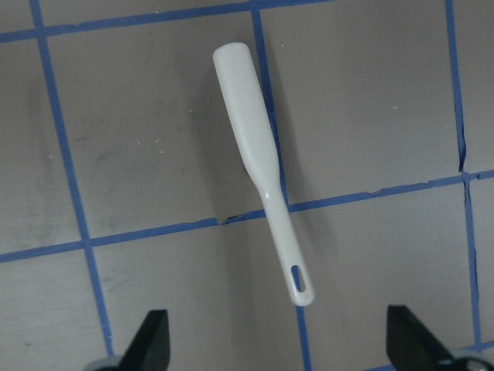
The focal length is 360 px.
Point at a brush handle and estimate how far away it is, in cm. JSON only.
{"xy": [242, 96], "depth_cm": 36.4}
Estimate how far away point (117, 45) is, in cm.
39.4
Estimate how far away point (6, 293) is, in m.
0.41
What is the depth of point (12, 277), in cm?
41.4
